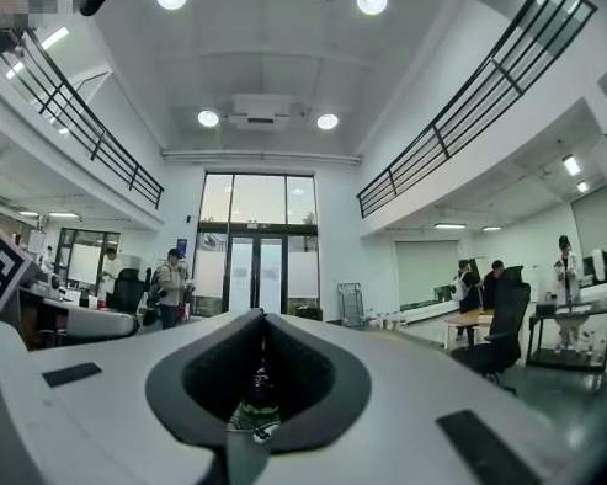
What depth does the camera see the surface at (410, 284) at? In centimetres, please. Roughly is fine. Somewhere near 529 centimetres.
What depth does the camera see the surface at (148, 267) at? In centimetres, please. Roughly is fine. Somewhere near 369 centimetres.
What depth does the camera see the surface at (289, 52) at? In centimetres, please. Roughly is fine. Somewhere near 275 centimetres.
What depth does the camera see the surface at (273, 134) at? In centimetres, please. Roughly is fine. Somewhere near 488 centimetres.
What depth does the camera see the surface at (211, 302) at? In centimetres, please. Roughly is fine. Somewhere near 421 centimetres.
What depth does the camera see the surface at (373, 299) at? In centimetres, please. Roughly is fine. Somewhere near 482 centimetres.
